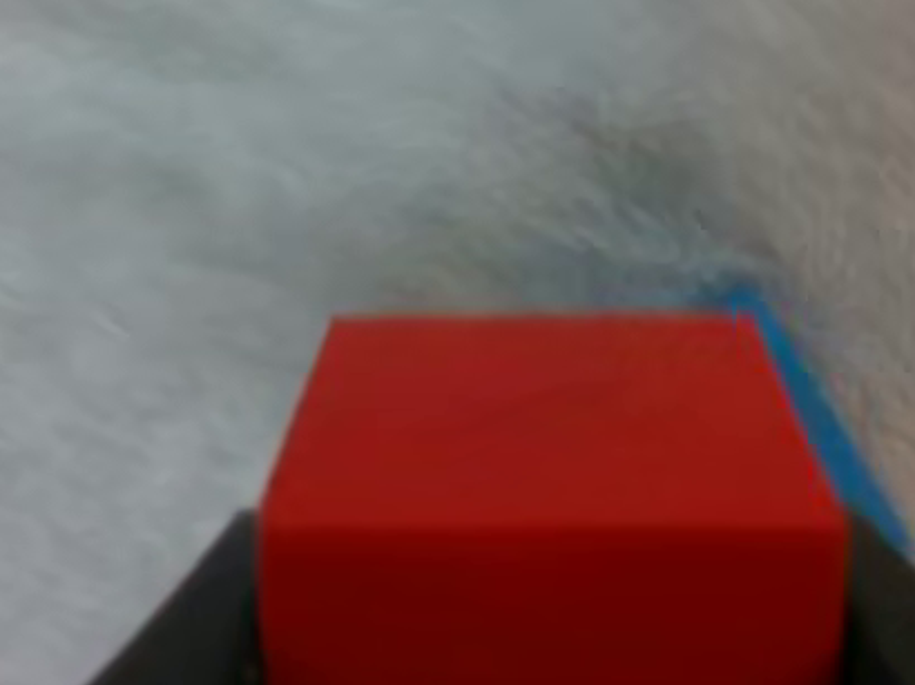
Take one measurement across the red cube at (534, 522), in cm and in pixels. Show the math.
Real size ~ 3.8 cm
Edges: (262, 522), (844, 522)
Size in pixels = 844 - 262 = 582 px
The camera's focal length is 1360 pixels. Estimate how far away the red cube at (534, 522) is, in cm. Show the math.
Distance = focal length * real size / size in pixels = 1360 * 3.8 / 582 = 8.9 cm
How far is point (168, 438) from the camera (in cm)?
23.7
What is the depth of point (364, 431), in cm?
10.0
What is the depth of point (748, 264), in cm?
22.1
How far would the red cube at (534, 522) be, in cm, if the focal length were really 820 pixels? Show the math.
Distance = focal length * real size / size in pixels = 820 * 3.8 / 582 = 5.4 cm
